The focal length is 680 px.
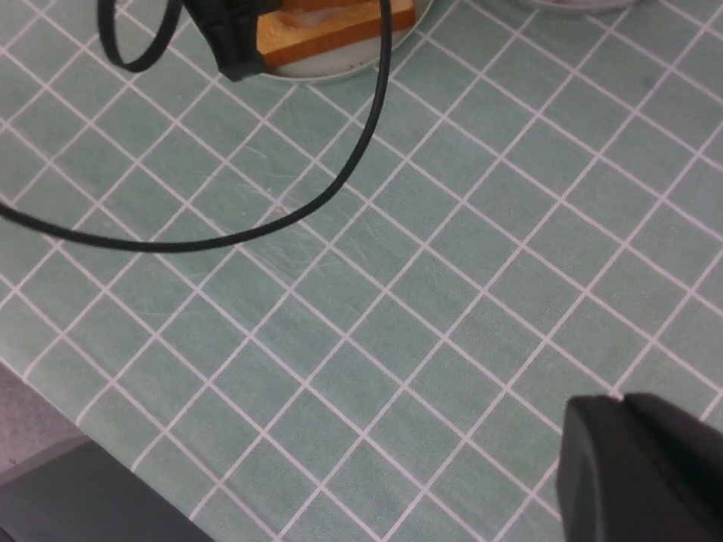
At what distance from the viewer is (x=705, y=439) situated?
0.095m

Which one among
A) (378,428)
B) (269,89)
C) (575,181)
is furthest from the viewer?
(269,89)

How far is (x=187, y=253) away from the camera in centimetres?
46.2

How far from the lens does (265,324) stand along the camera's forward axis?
17.48 inches

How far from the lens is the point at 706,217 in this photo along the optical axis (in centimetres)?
44.3

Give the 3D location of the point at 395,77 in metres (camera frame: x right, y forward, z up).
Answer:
(0.024, 0.487, 0.137)

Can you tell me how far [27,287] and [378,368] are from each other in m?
0.247

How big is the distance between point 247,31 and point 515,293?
0.738 feet

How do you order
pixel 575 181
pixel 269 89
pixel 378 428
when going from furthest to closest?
pixel 269 89 → pixel 575 181 → pixel 378 428

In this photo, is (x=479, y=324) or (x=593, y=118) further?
(x=593, y=118)

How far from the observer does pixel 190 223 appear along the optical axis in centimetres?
46.8

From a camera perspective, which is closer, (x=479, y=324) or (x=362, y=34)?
(x=479, y=324)

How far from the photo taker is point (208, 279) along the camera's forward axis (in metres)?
0.456

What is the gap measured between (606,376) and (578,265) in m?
0.071

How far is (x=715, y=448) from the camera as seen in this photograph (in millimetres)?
93

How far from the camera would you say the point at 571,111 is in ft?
1.542

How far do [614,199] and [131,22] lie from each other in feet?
1.219

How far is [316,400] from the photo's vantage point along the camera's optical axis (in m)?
0.428

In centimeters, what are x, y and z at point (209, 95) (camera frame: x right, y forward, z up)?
(-11.0, 49.4, 12.7)

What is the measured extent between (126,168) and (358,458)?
25.9 centimetres

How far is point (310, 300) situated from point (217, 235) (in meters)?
0.080

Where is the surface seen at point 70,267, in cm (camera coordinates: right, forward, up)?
(-20.0, 46.5, 0.2)
